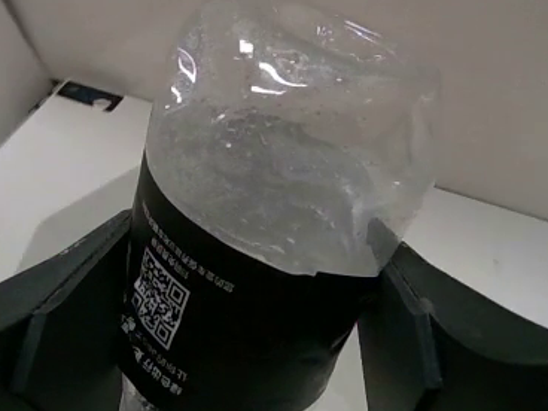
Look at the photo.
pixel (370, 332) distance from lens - 0.124m.
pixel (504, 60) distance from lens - 0.465m.
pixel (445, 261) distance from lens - 0.600m.
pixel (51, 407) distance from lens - 0.089m.
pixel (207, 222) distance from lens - 0.115m.
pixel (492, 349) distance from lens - 0.067m.
